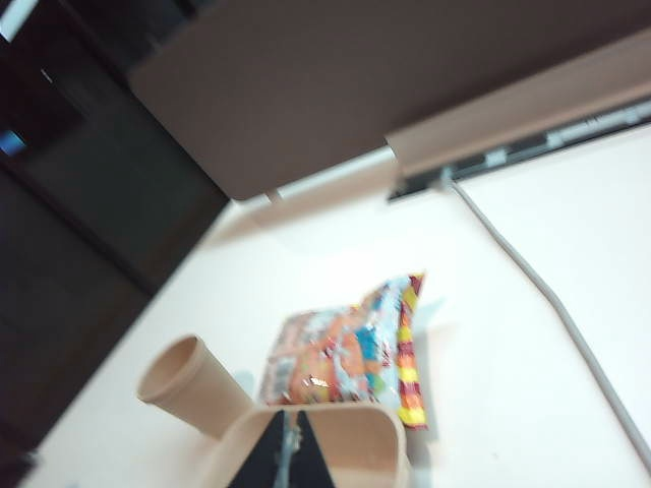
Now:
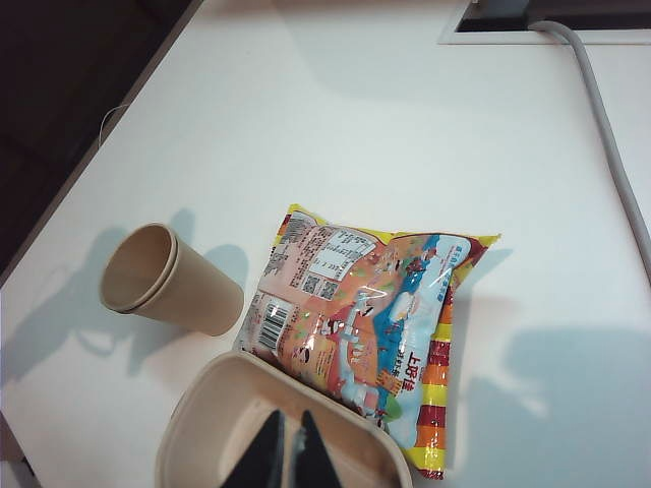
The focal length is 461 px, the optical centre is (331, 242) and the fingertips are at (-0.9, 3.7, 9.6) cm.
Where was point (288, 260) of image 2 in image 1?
[289, 334]
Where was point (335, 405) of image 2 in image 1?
[336, 404]
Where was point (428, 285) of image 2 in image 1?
[387, 303]
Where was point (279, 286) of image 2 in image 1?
[284, 349]
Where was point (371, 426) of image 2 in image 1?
[367, 404]
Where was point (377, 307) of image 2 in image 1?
[356, 327]
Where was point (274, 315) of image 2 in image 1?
[283, 369]
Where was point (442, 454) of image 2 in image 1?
[423, 413]
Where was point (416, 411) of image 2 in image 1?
[396, 382]
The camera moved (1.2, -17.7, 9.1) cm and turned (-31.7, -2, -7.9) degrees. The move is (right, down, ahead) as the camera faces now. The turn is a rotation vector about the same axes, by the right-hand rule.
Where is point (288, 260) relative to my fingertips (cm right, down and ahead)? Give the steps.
In image 1: (289, 334)
Lens distortion: small
Without the rotation = (289, 334) rotated by (31.7, 2, 7.9) degrees = (310, 65)
Disparity in y = 65 − 260 = -195 px
Pixels from centre = 65 − 242 = -177 px
Depth = (focal length × move down − pixels from centre × move ahead) ÷ disparity = (461 × (-17.7) − (-177) × 9.1) ÷ (-195) = (-8159.7 − (-1610.7)) ÷ (-195) = -6549 ÷ (-195) = 33.6 cm
Right of the camera = (x − centre x) × depth ÷ focal length = (288 − 331) × 33.6 ÷ 461 = -3.1 cm
Down from the camera = (y − centre y) × depth ÷ focal length = (260 − 242) × 33.6 ÷ 461 = 1.3 cm
From the fingertips = (right, down, depth) − fingertips = (-3.1, 1.3, 33.6) − (-0.9, 3.7, 9.6) = (-2.2, -2.4, 24.0) cm
Would the fingertips close on that exact spot? no
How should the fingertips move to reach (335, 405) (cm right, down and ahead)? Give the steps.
In image 1: (336, 404)
Lens distortion: small
Without the rotation = (336, 404) rotated by (31.7, 2, 7.9) degrees = (348, 142)
Disparity in y = 142 − 405 = -263 px
Pixels from centre = 142 − 242 = -100 px
Depth = (focal length × move down − pixels from centre × move ahead) ÷ disparity = (461 × (-17.7) − (-100) × 9.1) ÷ (-263) = (-8159.7 − (-910)) ÷ (-263) = -7249.7 ÷ (-263) = 27.6 cm
Right of the camera = (x − centre x) × depth ÷ focal length = (335 − 331) × 27.6 ÷ 461 = 0.2 cm
Down from the camera = (y − centre y) × depth ÷ focal length = (405 − 242) × 27.6 ÷ 461 = 9.8 cm
From the fingertips = (right, down, depth) − fingertips = (0.2, 9.8, 27.6) − (-0.9, 3.7, 9.6) = (1.1, 6.1, 18.0) cm
Would the fingertips close on that exact spot? no
